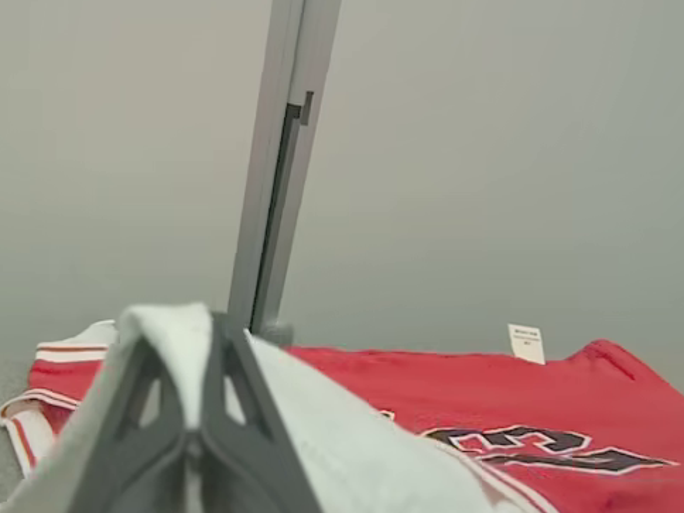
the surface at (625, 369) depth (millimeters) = 528
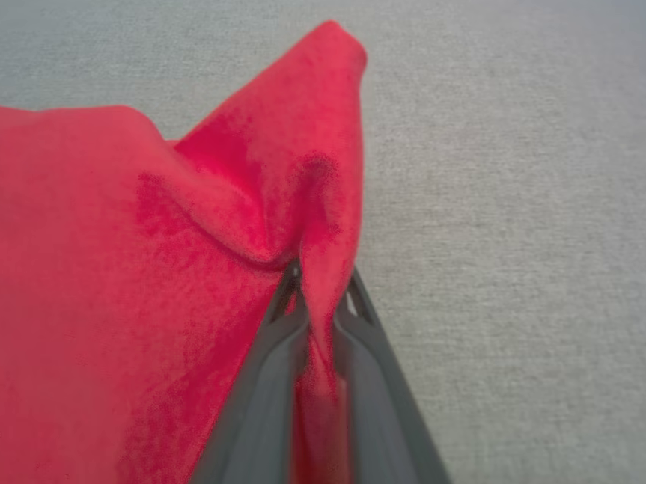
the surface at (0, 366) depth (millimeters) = 123
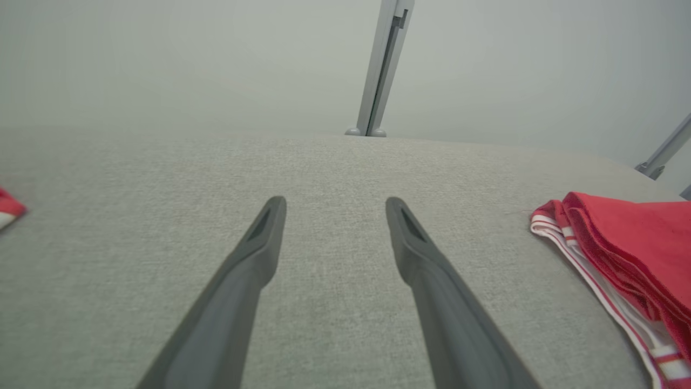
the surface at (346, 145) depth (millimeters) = 327
